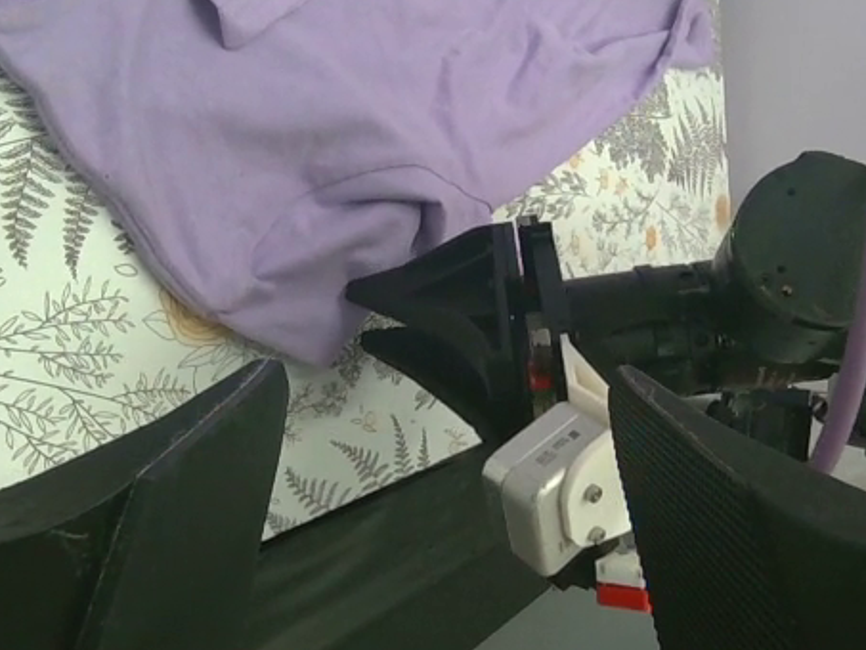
How far apart sideways are the gripper tips and the t-shirt at (306, 43), and in what direction? -> Left by 2.6 inches.
From the fingertips, how far forward (along the gripper axis) is the t-shirt at (306, 43)? -> 9.2 inches.
